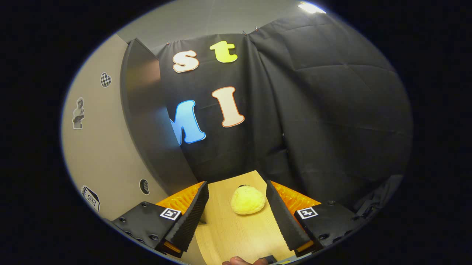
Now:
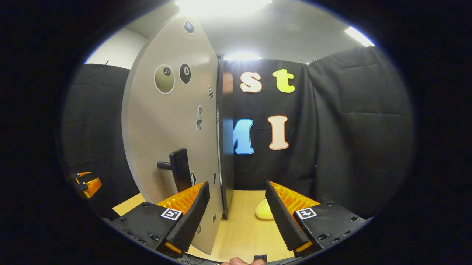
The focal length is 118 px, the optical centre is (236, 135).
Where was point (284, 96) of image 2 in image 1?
[227, 66]
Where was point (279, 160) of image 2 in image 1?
[239, 137]
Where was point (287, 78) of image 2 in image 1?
[228, 48]
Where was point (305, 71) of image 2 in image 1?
[247, 39]
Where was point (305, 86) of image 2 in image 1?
[250, 52]
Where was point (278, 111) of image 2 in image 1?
[222, 83]
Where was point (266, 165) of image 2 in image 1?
[226, 147]
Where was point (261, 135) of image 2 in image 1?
[209, 114]
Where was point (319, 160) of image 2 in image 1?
[286, 127]
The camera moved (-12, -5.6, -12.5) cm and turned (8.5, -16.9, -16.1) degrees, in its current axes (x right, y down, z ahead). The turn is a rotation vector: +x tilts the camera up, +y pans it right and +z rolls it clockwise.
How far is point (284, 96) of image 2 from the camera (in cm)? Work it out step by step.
Same point in image 1: (227, 66)
Lens distortion: too large to triangulate
Estimated depth: about 93.9 cm
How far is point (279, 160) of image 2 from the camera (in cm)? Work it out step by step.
Same point in image 1: (239, 137)
Lens distortion: too large to triangulate
Estimated depth: about 93.7 cm
